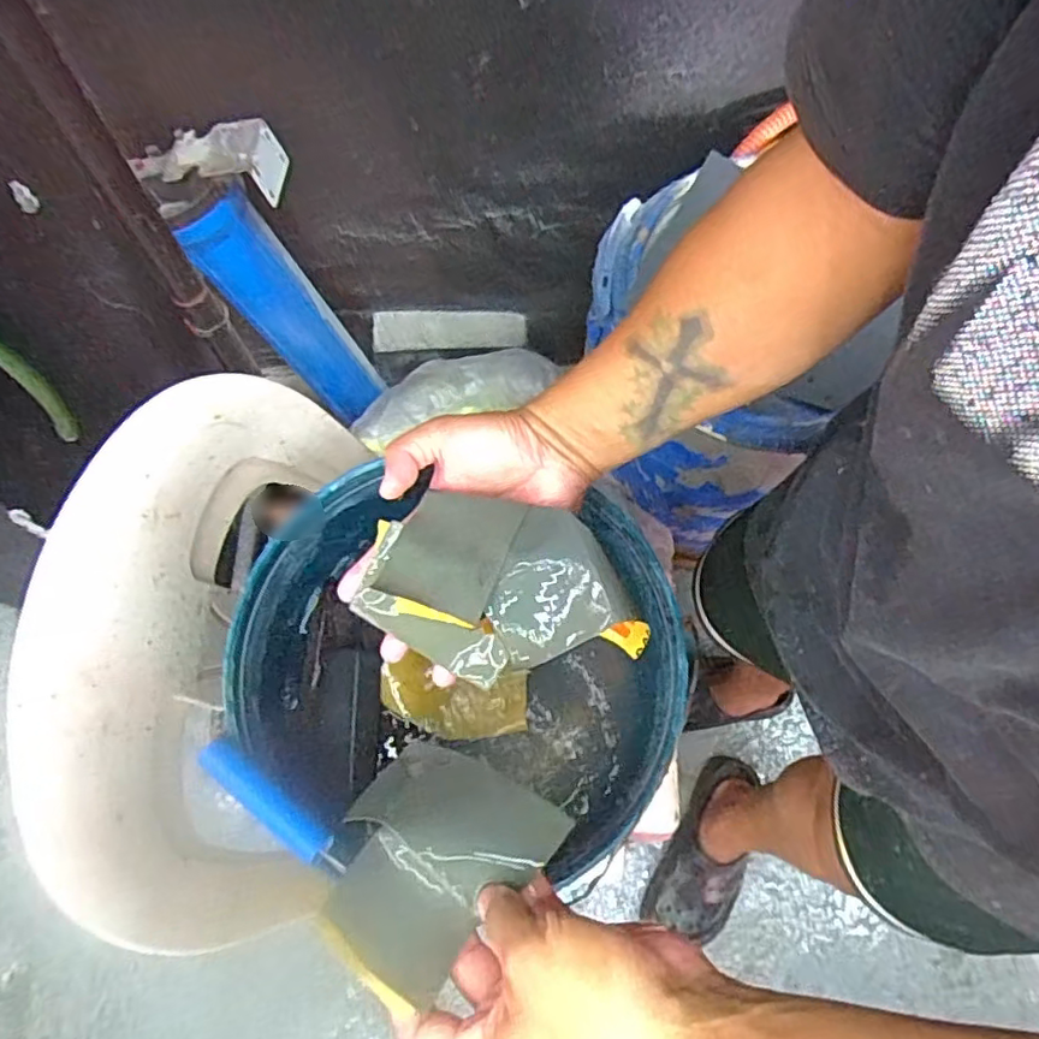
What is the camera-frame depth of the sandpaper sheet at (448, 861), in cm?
38.5
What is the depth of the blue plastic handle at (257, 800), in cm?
41.7
